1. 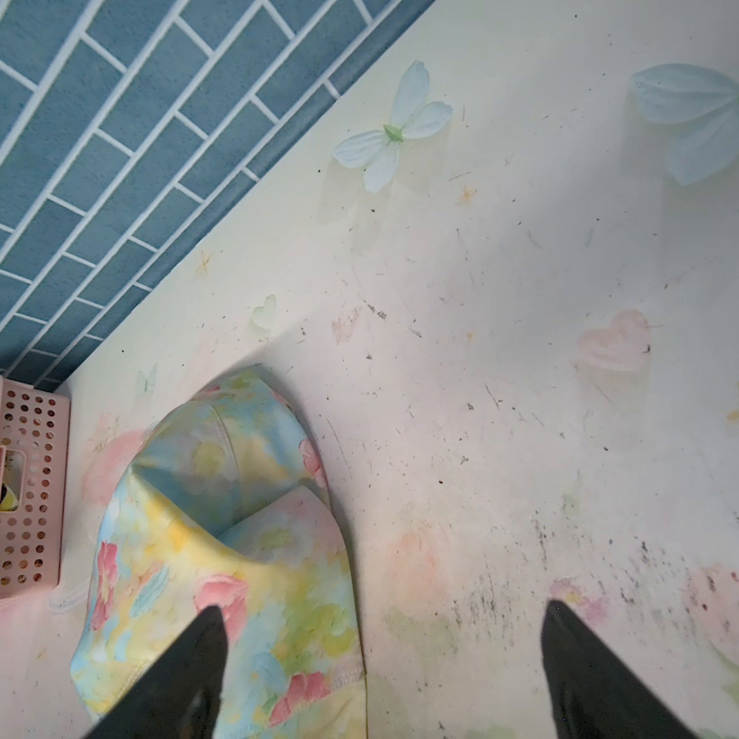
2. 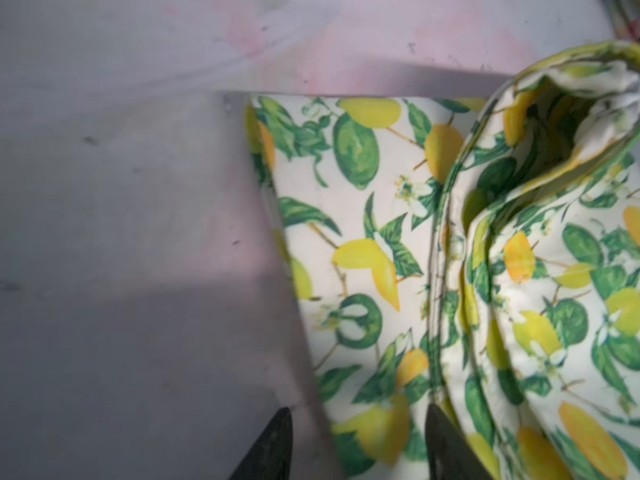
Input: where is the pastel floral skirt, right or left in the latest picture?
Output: right
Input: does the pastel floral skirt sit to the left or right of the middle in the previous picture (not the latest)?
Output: left
